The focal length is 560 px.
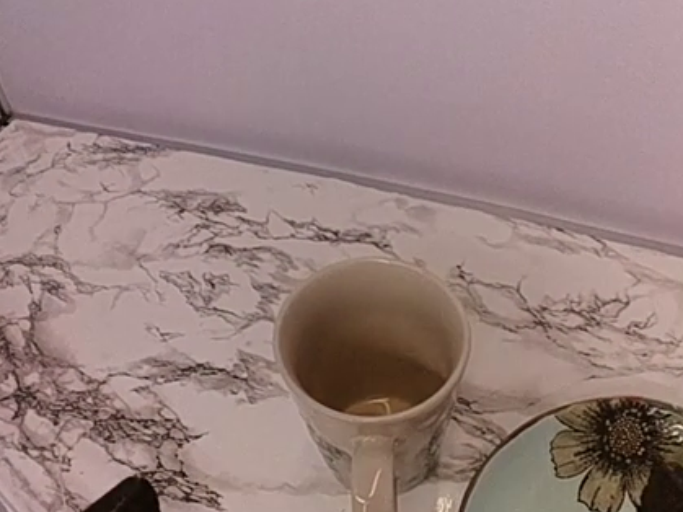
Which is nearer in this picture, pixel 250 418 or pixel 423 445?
pixel 423 445

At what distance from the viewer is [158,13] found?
507 mm

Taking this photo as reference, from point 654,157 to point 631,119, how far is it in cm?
4.2

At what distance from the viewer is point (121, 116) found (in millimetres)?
636

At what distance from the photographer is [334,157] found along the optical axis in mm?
554

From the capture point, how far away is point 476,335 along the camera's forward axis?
41.1cm

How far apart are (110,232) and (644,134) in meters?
0.493

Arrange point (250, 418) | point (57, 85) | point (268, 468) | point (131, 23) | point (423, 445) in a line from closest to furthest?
point (423, 445)
point (268, 468)
point (250, 418)
point (131, 23)
point (57, 85)

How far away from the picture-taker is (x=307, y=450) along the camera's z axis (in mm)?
361

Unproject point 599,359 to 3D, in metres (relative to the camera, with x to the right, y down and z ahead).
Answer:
(0.191, 0.079, 0.385)

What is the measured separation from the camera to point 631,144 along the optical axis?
418 mm

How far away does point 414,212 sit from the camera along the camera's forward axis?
503 mm

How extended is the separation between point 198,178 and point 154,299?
15.4cm

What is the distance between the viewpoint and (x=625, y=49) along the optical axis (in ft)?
1.193

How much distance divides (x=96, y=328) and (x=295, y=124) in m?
0.271

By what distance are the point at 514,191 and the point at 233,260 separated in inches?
10.27

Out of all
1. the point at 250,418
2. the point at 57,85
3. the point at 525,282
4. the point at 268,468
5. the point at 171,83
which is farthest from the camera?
the point at 57,85

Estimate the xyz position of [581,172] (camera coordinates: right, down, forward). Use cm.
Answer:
(20.9, -7.3, 45.8)

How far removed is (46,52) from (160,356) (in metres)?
0.447

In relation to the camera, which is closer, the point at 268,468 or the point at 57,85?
the point at 268,468

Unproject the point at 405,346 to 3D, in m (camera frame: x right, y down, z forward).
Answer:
(0.035, 0.050, 0.306)

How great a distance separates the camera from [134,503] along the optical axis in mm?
91

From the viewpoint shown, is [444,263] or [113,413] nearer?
[113,413]
